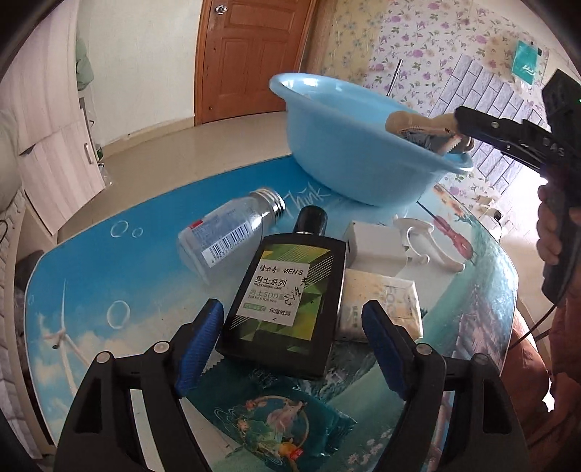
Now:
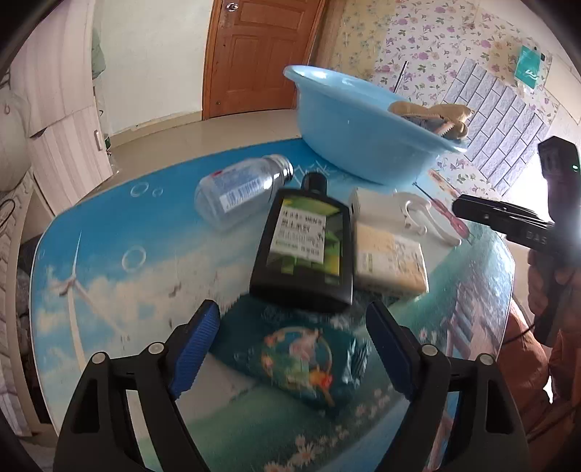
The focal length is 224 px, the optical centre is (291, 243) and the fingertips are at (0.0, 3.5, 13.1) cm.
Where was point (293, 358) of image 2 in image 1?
[269, 427]
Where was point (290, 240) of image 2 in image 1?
[259, 301]
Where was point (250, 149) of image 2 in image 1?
[238, 172]
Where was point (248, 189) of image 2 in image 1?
[234, 237]
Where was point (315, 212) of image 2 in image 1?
[297, 261]
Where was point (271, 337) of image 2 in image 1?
[252, 402]
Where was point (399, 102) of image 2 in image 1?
[398, 112]
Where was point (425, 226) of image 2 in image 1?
[427, 254]
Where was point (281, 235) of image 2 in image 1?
[251, 295]
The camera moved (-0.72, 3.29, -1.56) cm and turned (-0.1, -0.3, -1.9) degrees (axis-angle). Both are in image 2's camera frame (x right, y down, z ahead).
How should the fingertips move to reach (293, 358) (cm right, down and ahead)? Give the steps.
In image 1: (269, 427)
Lens distortion: too large to triangulate
Depth ~ 11.2 cm
Right of the camera ~ 0.1 cm
Down from the camera ~ 6.4 cm
Offset = (right, down, depth) - fingertips = (0.1, 6.4, 11.2) - (0.0, 3.5, 13.1) = (0.1, 2.9, -1.9) cm
Between the fingers? no
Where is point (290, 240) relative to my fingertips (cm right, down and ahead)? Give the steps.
In image 1: (259, 301)
Lens distortion: small
Corrected for the turn = (259, 301) rotated by (0.1, 0.3, 1.9) degrees = (258, 299)
Disparity in y = 299 - 240 = 59 px
Pixels from centre = 299 - 243 = 56 px
Depth = (focal length * move down - pixels from centre * move ahead) / disparity = (224 * 3.29 - 56 * (-1.56)) / 59 = (736.96 - (-87.36)) / 59 = 824.32 / 59 = 14.0 cm
Right of the camera = (x - centre x) * depth / focal length = (290 - 291) * 14.0 / 224 = -0.1 cm
Down from the camera = (y - centre y) * depth / focal length = (240 - 243) * 14.0 / 224 = -0.2 cm
Offset = (right, down, depth) - fingertips = (-0.1, -0.2, 14.0) - (0.0, 3.5, 13.1) = (-0.1, -3.7, 0.9) cm
Between the fingers? no
